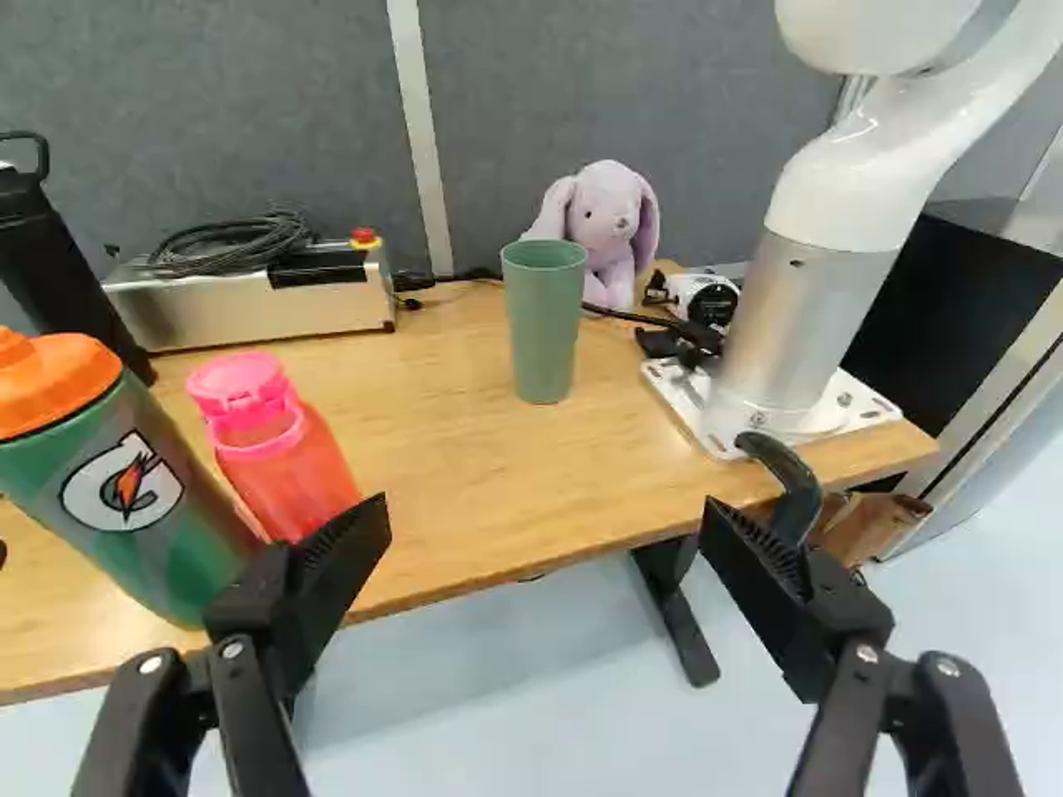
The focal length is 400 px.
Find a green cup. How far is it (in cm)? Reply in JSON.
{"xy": [548, 281], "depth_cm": 37.6}
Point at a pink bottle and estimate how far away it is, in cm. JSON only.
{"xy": [278, 455], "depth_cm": 24.9}
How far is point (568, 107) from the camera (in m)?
0.679
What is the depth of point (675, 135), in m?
0.751
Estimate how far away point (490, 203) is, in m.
0.744
